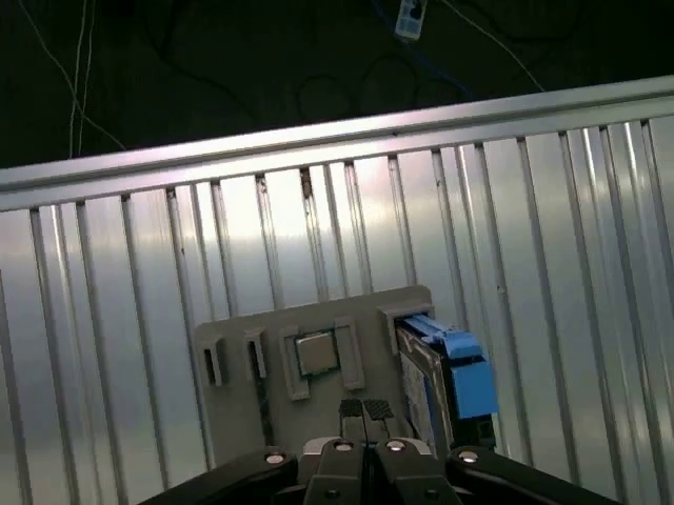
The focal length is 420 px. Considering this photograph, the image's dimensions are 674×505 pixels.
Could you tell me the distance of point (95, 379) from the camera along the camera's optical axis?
1.178ft

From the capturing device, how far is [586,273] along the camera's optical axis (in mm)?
380

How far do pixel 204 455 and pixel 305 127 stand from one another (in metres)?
0.300

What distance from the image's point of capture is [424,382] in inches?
10.14

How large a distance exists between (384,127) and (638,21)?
1.378 meters

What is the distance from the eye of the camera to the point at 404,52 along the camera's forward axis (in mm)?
1204

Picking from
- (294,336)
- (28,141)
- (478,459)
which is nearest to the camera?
(478,459)

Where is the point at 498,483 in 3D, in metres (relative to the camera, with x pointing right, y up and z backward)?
(0.041, -0.057, -0.104)

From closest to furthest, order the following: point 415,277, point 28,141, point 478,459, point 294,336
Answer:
point 478,459
point 294,336
point 415,277
point 28,141

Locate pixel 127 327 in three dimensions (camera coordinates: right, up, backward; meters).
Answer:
(-0.181, -0.060, -0.362)

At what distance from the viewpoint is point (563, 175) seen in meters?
0.381

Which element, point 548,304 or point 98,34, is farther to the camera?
point 98,34

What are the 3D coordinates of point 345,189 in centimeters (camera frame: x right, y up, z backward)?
(1.0, 6.1, -37.3)

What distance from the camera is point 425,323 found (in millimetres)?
294

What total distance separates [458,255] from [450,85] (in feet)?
3.270

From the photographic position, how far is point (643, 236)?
1.253 ft

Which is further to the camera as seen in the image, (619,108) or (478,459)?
(619,108)

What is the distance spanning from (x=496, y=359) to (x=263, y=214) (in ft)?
0.807

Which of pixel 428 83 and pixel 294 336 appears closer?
pixel 294 336

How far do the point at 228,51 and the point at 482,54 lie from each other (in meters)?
0.742

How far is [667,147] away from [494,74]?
95.2 cm

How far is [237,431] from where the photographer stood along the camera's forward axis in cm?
35.5

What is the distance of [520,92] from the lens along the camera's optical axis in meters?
1.216
